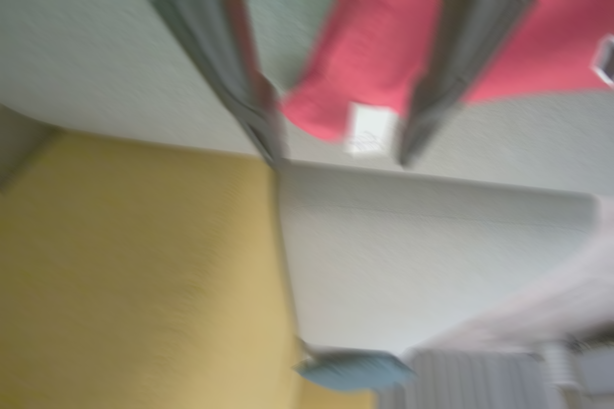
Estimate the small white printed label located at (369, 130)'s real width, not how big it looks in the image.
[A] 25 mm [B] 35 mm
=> A
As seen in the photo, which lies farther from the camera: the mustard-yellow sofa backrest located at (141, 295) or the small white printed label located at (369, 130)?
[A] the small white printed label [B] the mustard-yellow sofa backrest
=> B
